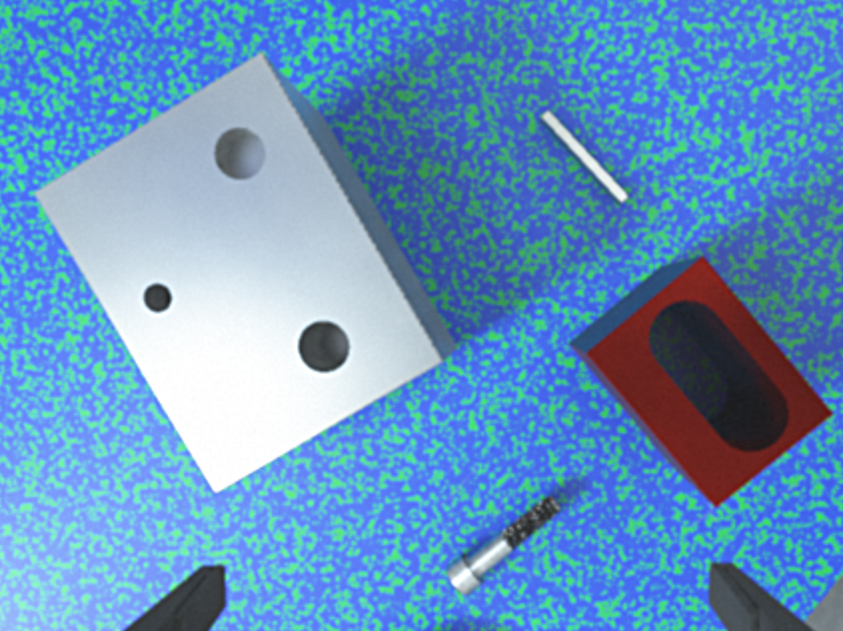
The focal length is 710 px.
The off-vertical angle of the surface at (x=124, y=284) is 90 degrees.
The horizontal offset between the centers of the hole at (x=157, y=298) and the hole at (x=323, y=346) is 5.5 cm.
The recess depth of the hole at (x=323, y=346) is 3.1 cm.
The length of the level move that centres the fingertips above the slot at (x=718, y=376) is 8.7 cm.
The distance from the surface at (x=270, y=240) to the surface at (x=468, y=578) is 15.7 cm.
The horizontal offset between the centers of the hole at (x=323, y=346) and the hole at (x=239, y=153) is 6.6 cm.
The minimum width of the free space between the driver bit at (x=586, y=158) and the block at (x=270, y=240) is 7.6 cm.
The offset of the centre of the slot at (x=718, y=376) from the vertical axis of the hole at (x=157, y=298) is 18.4 cm.
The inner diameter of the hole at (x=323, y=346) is 1.7 cm.
